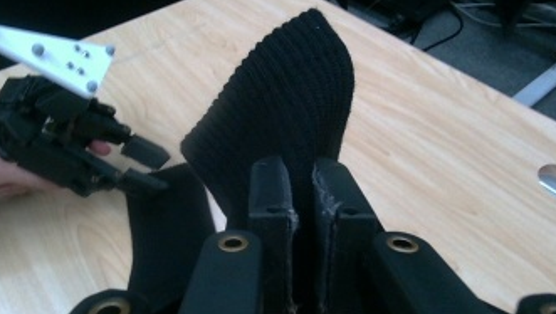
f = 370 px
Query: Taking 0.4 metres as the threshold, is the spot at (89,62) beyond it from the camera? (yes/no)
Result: No.
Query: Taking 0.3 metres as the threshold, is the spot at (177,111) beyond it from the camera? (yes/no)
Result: Yes.
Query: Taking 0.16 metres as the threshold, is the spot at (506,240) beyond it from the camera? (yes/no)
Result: Yes.
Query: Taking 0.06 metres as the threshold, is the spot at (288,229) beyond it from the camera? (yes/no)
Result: Yes.
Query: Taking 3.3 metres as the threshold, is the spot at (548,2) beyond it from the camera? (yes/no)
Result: No.
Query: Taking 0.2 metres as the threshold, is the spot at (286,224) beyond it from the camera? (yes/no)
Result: No.
